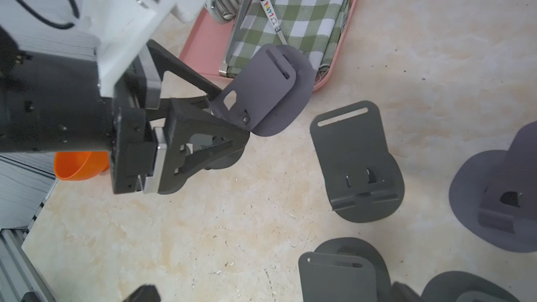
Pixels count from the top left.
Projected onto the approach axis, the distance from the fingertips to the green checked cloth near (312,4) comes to 14.3 inches.
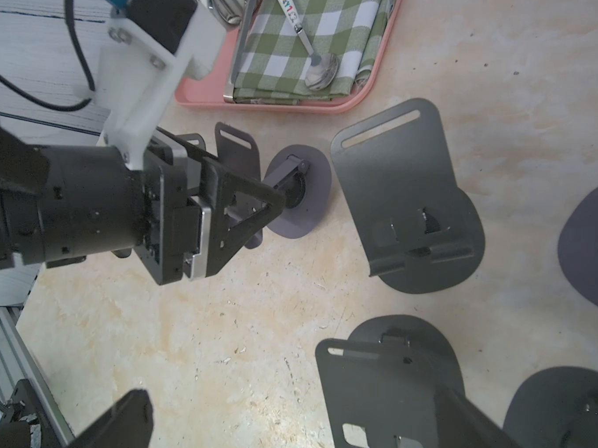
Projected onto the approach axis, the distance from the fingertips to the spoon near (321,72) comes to 10.3 inches.
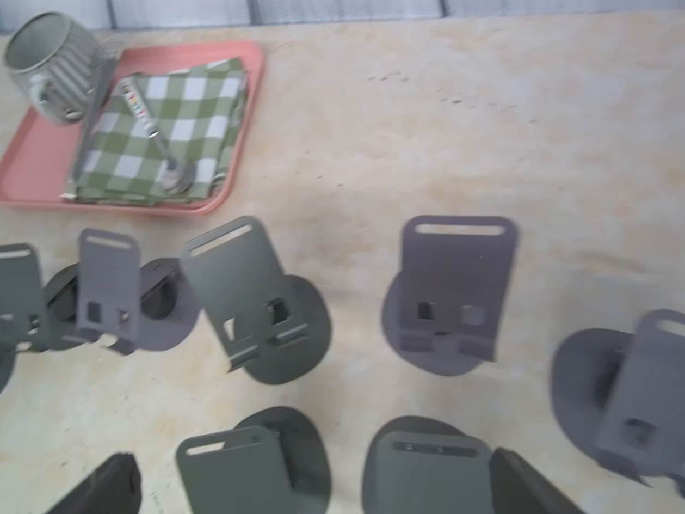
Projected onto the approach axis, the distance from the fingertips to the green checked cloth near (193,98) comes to 14.5 inches.
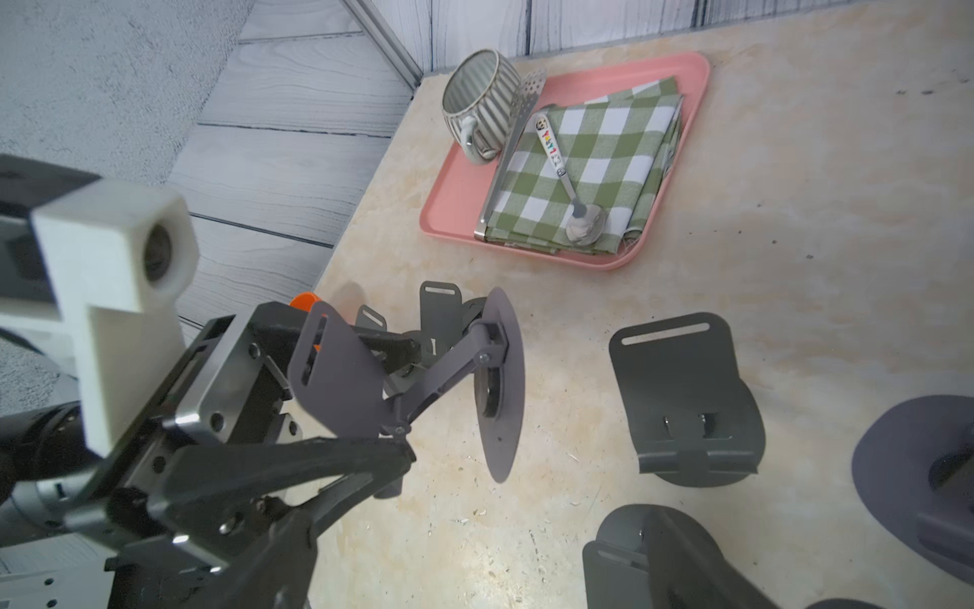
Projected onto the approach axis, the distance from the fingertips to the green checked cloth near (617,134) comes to 12.7 inches.
